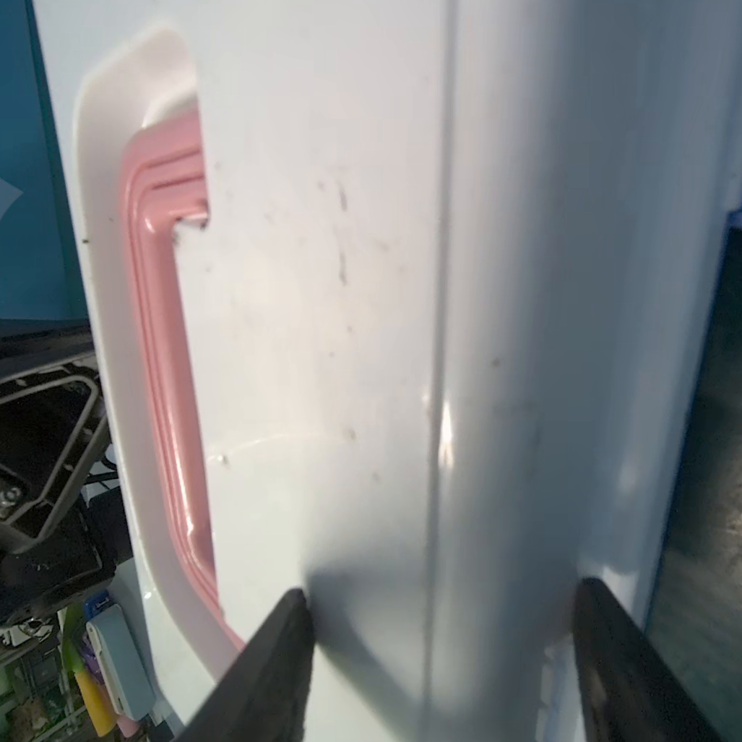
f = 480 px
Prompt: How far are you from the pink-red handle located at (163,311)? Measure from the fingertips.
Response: About 81 mm

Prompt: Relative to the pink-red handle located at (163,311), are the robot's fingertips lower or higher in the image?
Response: Lower

